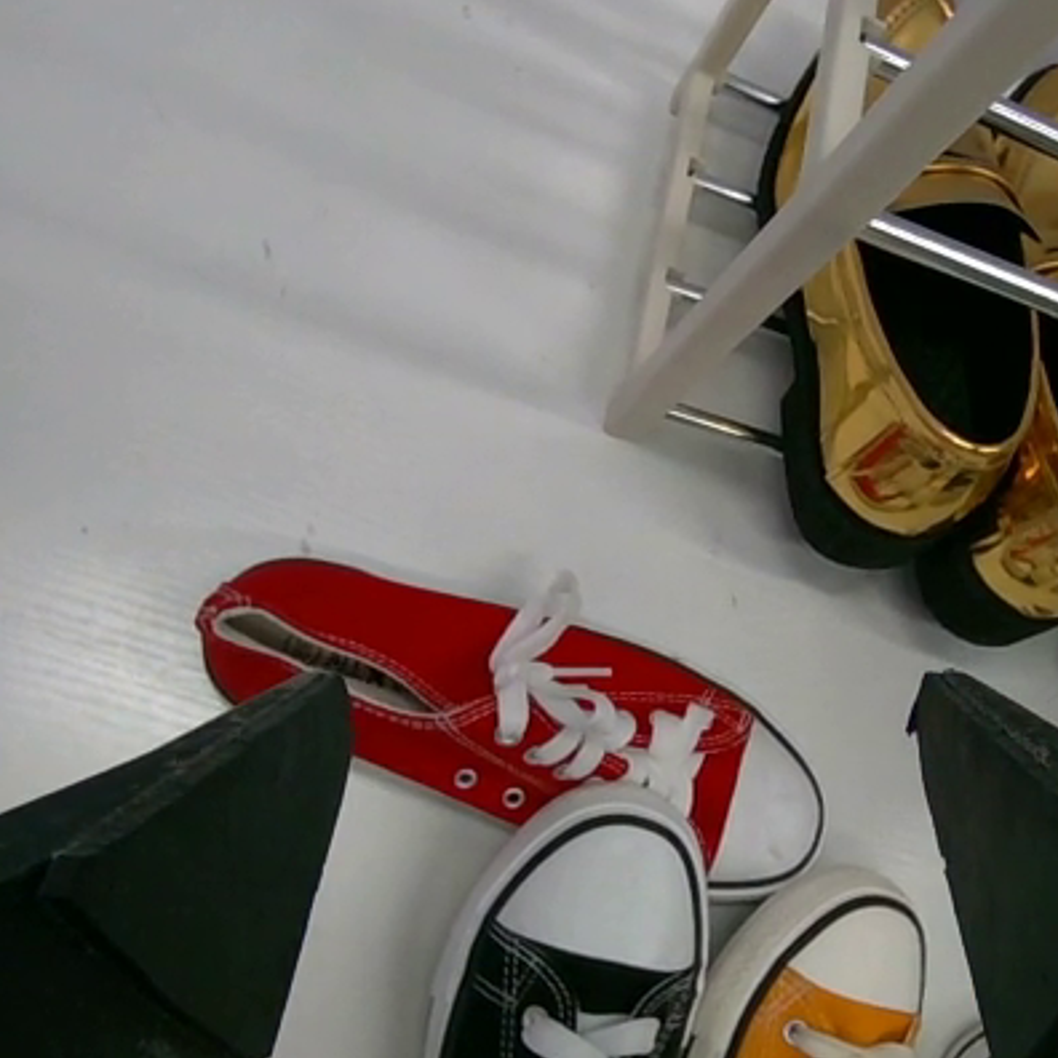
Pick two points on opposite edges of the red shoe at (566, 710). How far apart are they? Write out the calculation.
Actual size: about 23.5 cm
Edges: (242, 577), (820, 815)
Size in the image = sqrt((820 - 242)^2 + (815 - 577)^2) = 625 px
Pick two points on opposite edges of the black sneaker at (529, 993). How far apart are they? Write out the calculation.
Actual size: about 8.9 cm
Edges: (434, 987), (693, 1005)
Size in the image = sqrt((693 - 434)^2 + (1005 - 987)^2) = 260 px
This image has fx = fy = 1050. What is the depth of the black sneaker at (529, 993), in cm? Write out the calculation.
Distance from the camera = focal length * actual size / size in the image = 1050 * 8.9 / 260 = 35.9 cm
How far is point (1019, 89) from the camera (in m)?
0.519
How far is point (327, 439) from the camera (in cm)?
41.9
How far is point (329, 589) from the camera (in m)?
0.364
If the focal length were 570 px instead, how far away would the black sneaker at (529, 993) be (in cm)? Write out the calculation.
Distance from the camera = focal length * actual size / size in the image = 570 * 8.9 / 260 = 19.5 cm
